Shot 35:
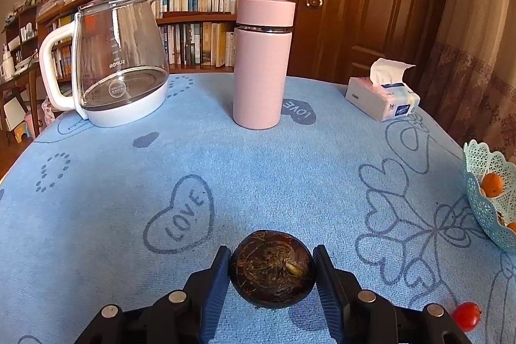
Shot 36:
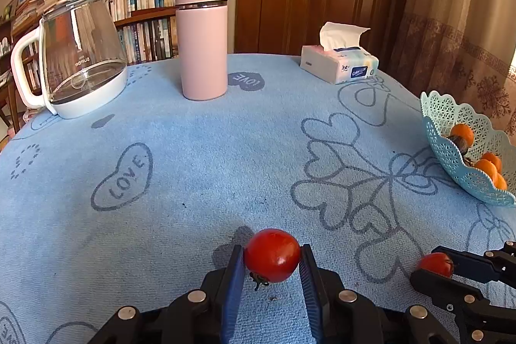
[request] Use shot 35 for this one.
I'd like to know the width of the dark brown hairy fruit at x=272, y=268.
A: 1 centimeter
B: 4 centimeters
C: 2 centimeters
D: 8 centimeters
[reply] B
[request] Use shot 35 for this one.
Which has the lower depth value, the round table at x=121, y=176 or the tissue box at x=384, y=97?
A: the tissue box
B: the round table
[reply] B
